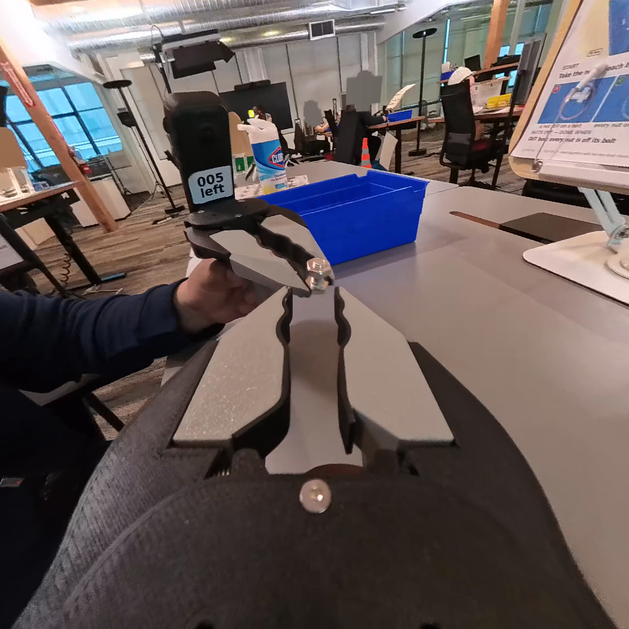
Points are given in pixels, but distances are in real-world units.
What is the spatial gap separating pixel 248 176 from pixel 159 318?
142.1cm

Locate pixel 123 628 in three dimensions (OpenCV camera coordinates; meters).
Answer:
(-0.026, 0.043, 0.036)

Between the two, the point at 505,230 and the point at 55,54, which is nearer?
the point at 505,230

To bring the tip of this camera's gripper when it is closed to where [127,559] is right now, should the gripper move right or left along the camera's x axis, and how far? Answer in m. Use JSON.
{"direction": "left", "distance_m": 0.029}

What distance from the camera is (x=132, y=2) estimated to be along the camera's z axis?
384.0 cm

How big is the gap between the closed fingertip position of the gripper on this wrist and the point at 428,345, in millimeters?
186

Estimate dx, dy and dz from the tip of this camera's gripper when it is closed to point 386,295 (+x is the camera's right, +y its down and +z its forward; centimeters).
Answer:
(10.2, -1.2, 21.7)

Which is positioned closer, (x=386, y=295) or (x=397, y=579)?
(x=397, y=579)

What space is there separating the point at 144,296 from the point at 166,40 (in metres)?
1.54

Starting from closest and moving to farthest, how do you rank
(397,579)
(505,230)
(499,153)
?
(397,579), (505,230), (499,153)

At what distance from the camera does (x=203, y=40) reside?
122.2 centimetres

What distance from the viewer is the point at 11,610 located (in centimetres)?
19.1

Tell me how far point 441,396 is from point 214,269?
9.04 inches

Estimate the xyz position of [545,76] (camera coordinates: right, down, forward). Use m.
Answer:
(0.275, -0.283, 0.315)

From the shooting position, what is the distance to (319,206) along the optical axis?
59.6 centimetres

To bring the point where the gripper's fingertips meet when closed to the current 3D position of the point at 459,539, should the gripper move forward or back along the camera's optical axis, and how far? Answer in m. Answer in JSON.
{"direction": "back", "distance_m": 0.108}

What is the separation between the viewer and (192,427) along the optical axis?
0.216 ft

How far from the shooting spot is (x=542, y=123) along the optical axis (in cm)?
31.8

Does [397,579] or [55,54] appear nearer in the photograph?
[397,579]

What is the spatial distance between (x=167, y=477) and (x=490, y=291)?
390mm

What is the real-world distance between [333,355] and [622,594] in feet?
0.76

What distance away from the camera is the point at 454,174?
3.19 meters

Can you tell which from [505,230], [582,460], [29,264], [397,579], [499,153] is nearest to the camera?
[397,579]

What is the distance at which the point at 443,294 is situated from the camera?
0.35 meters

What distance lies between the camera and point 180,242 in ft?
10.93

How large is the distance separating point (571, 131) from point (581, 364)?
254mm

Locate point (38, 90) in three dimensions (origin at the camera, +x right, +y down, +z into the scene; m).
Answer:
(-4.863, -3.940, 4.650)
